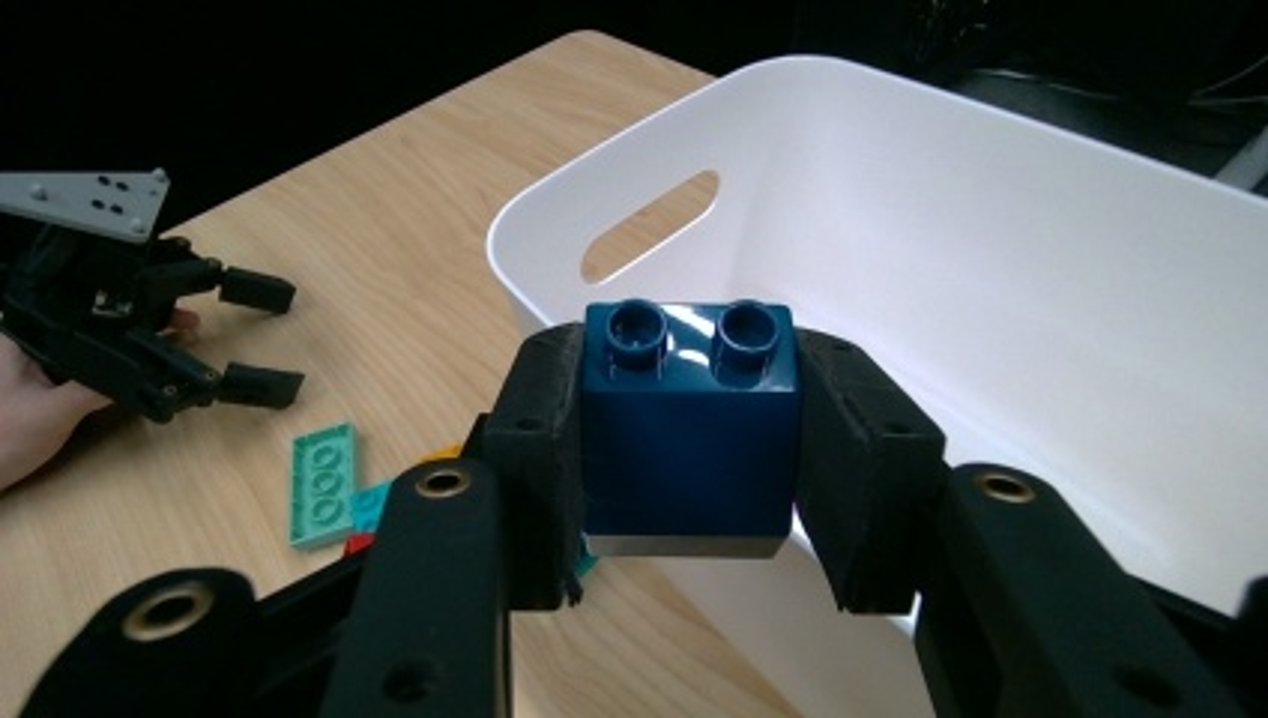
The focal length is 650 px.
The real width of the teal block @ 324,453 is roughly 3.1 cm.
